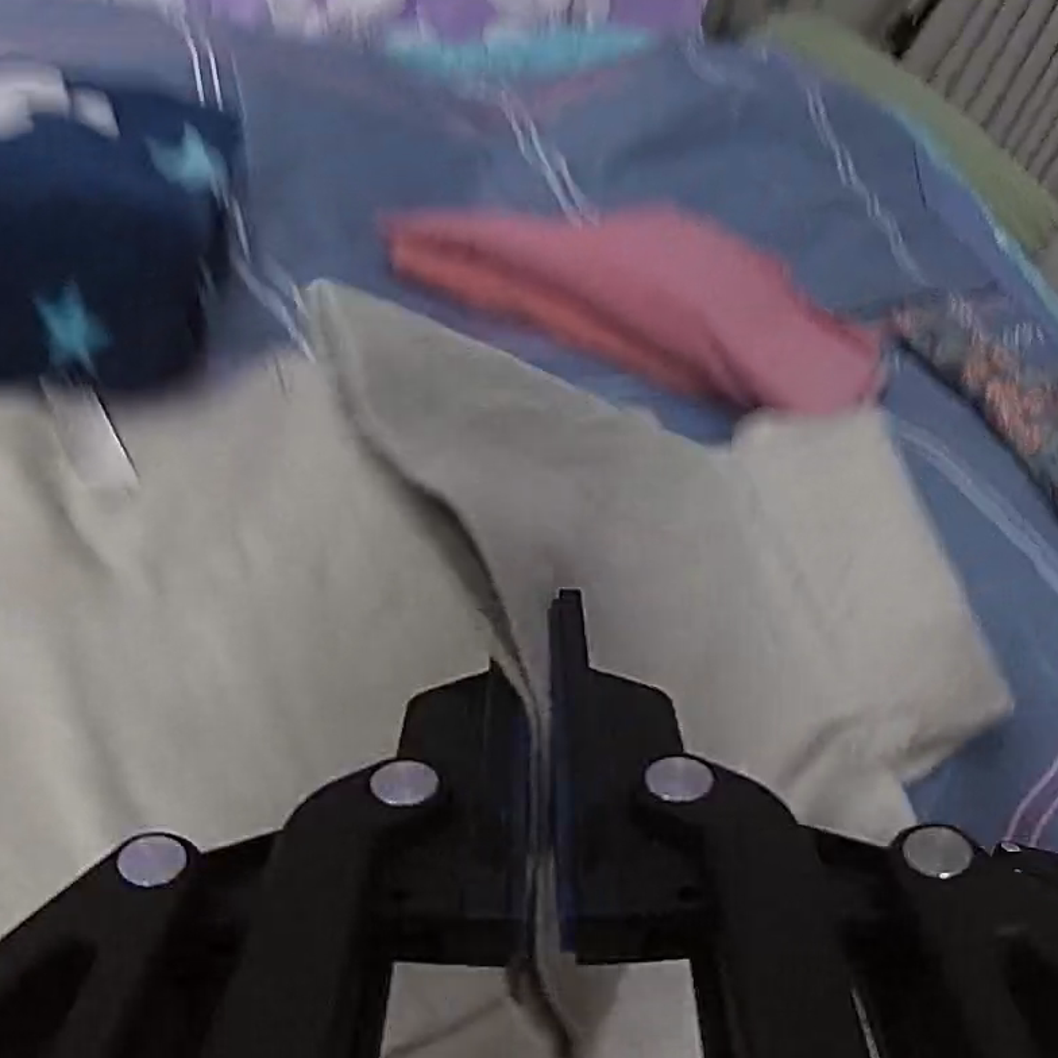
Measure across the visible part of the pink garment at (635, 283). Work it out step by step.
Actual size ≈ 25.4 cm
Endpoints: (465, 212), (878, 385)
Size in the image = √((878 - 465)² + (385 - 212)²) = 448 px
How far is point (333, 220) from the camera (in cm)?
49.2
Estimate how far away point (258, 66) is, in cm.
53.0
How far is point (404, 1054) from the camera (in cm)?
15.5
